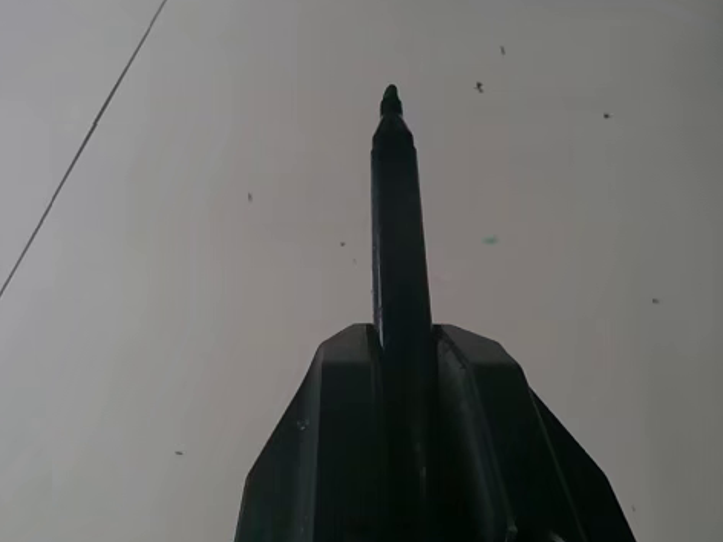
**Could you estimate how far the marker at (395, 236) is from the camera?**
Close to 9.8 cm.

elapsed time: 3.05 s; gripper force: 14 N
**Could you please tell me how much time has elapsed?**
The elapsed time is 3.05 s.

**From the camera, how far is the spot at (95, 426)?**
Roughly 17.3 cm from the viewpoint.

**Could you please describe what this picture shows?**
A dark gripper holds an uncapped dark marker pen over a pale surface with scattered specks and a thin dark line at the upper left.

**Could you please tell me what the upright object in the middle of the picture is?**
A dark marker pen

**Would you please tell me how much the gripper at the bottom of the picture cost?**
I'm sorry, but I can't tell its price from the photo.

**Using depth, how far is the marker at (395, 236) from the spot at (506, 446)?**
Somewhere around 4.3 cm.

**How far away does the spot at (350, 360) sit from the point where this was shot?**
The depth is 7.6 cm.

